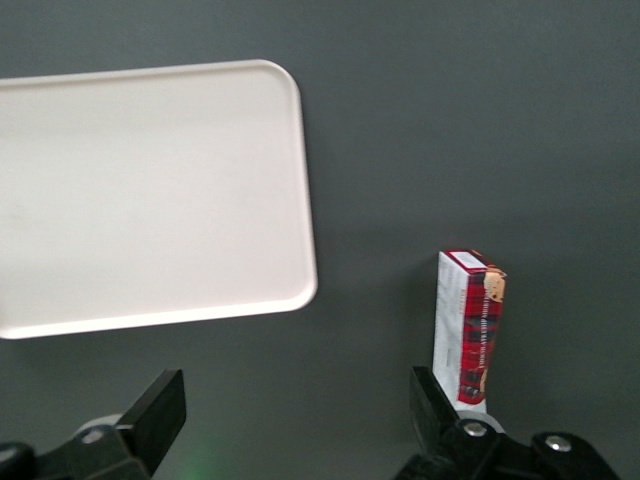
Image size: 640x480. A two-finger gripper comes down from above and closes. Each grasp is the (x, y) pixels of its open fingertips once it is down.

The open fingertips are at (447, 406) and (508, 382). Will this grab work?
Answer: No

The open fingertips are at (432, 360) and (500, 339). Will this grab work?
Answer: Yes

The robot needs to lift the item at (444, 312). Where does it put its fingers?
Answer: [[432, 313], [498, 343]]

